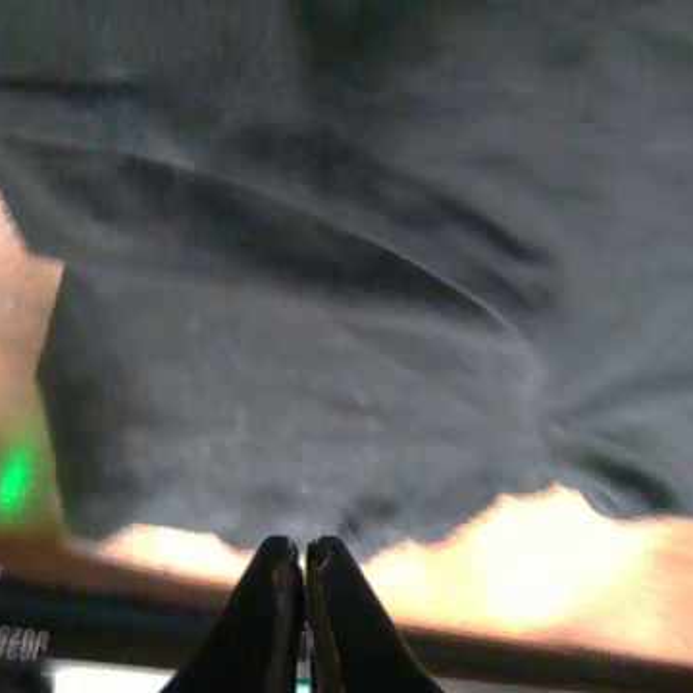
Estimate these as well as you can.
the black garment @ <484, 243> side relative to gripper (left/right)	right
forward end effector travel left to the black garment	6.1 cm
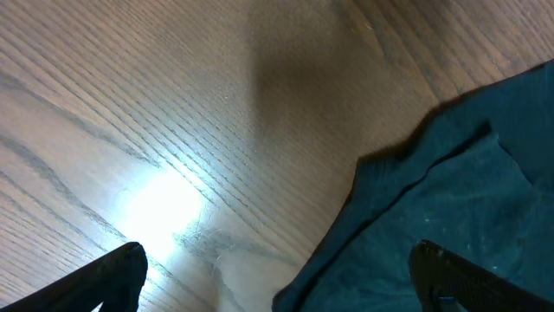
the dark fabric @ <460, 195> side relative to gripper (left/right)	right
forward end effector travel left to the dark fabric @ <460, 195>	14.2 cm
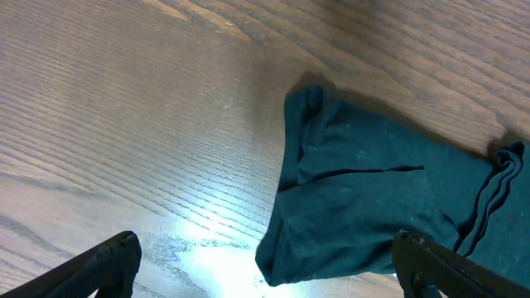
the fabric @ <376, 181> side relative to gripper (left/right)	right
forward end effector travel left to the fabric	13.9 cm
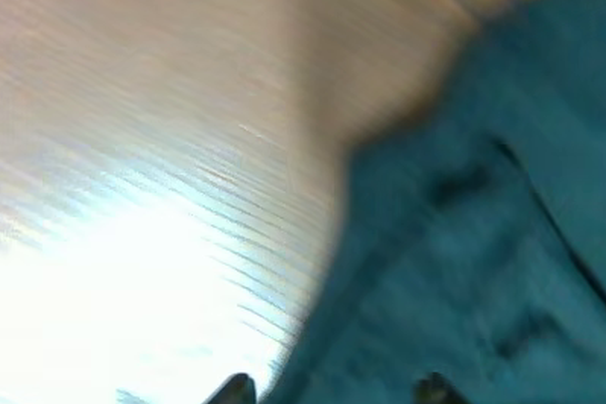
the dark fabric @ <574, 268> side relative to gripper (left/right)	right
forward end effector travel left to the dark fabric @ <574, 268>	15.0 cm
